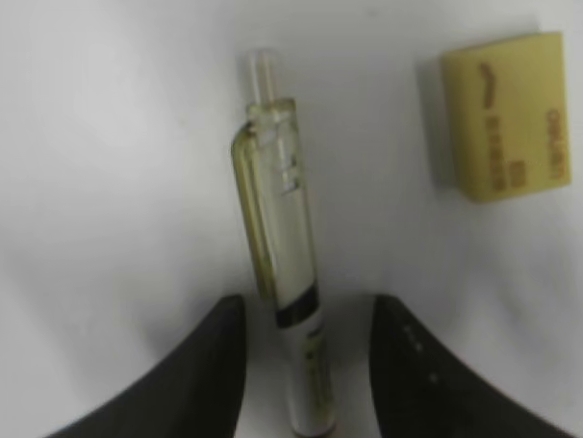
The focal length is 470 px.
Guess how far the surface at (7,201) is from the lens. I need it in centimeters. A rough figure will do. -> 11 centimeters
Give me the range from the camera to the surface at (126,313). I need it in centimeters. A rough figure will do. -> 12 centimeters
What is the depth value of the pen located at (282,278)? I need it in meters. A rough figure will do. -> 0.11 meters
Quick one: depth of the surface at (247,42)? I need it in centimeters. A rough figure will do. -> 10 centimeters
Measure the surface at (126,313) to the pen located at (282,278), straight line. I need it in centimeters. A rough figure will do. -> 4 centimeters
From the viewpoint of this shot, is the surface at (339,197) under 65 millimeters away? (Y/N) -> N
